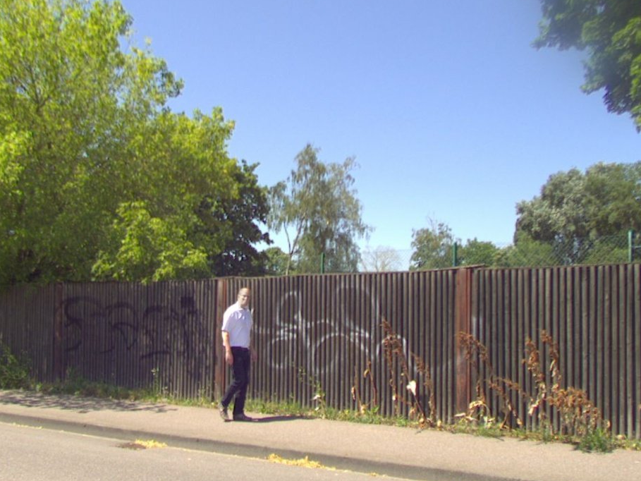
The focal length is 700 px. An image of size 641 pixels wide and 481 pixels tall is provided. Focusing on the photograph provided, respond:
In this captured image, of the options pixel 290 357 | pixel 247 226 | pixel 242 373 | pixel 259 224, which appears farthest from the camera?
pixel 259 224

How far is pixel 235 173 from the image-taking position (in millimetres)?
15615

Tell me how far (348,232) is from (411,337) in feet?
217

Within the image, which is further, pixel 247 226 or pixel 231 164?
pixel 247 226

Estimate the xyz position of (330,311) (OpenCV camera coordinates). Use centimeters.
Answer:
(14, 101, 1042)

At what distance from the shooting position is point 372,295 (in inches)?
400

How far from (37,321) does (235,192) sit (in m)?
6.41

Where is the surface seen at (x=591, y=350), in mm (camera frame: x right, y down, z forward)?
(3182, 1288, 8779)

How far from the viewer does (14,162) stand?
428 inches

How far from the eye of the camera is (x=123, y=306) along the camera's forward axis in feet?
40.9

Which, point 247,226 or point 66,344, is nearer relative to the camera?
point 66,344

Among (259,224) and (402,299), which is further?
(259,224)

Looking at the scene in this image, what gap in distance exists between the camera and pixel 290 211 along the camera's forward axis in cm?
7610

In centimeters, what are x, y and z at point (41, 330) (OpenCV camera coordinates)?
(-557, 173, 1343)

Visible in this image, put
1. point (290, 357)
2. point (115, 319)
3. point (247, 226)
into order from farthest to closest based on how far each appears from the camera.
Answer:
point (247, 226) → point (115, 319) → point (290, 357)

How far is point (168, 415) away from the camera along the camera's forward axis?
10.3 meters

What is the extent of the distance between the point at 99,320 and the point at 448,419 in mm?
6721

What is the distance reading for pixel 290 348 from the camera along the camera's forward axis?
1072cm

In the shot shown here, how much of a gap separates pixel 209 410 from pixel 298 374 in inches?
63.5

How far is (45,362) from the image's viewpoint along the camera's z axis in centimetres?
1327

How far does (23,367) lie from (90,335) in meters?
1.88

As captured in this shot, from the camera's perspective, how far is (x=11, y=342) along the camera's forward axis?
546 inches

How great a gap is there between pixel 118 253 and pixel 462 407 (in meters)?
6.69
